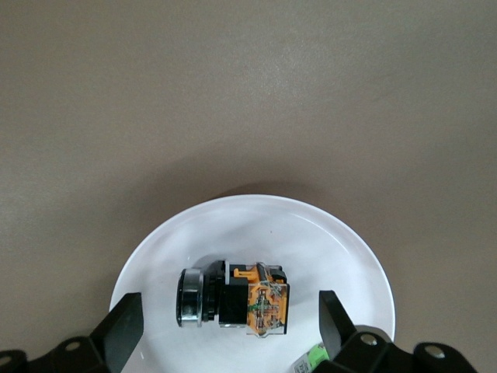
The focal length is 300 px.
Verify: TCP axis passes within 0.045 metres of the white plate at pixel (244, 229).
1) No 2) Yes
2
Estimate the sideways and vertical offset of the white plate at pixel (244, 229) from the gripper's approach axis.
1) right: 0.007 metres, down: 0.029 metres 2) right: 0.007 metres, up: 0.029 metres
2
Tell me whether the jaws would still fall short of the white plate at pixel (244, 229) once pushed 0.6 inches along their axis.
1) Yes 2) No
1
